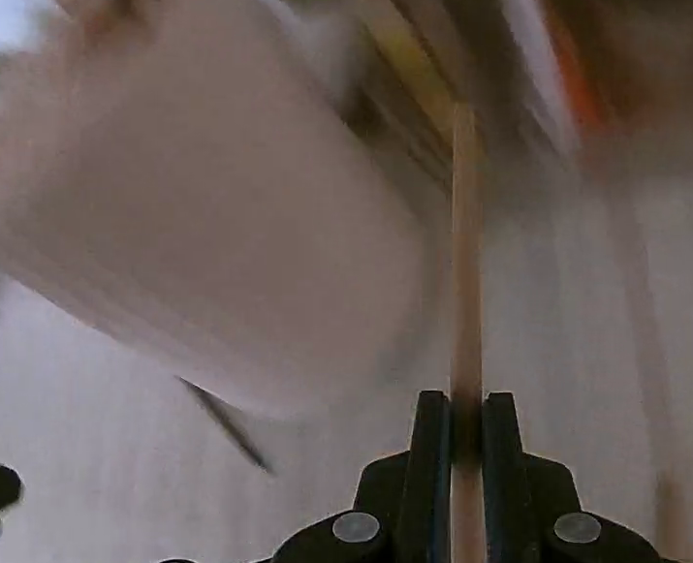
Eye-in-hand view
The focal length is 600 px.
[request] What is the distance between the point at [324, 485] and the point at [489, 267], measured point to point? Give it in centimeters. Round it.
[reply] roughly 14 centimeters
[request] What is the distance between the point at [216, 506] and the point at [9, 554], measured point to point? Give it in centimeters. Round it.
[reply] roughly 23 centimeters
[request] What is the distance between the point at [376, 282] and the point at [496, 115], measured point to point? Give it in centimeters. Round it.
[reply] roughly 11 centimeters
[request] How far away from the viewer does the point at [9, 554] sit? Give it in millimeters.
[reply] roughly 375 millimeters
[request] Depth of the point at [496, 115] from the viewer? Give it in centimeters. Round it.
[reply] roughly 30 centimeters
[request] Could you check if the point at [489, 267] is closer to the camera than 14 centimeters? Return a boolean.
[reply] false
